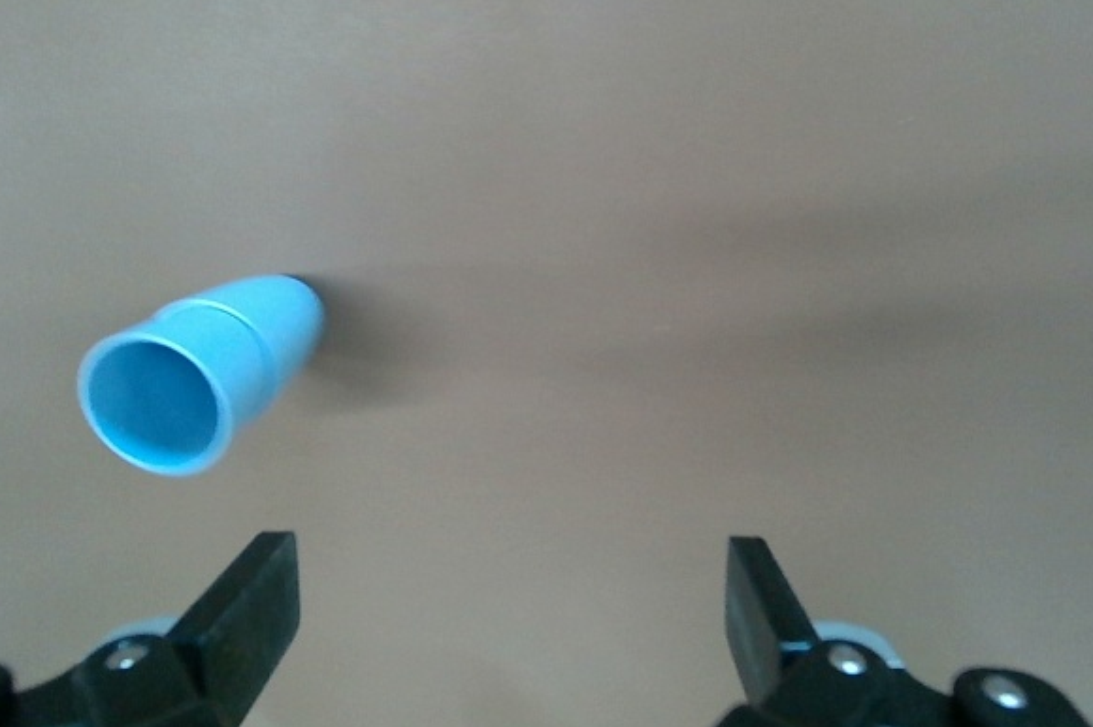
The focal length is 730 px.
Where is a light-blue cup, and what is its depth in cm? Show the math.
Pixel: (172, 385)
Edges: (97, 434), (323, 315)
Apparent size = √((323 − 97)² + (434 − 315)²) = 255 px
Actual size ≈ 15.4 cm
Depth = focal length × actual size / apparent size = 730 × 15.4 / 255 = 44.1 cm
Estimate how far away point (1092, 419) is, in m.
0.499
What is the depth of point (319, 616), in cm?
58.6
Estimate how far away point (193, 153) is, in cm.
48.8
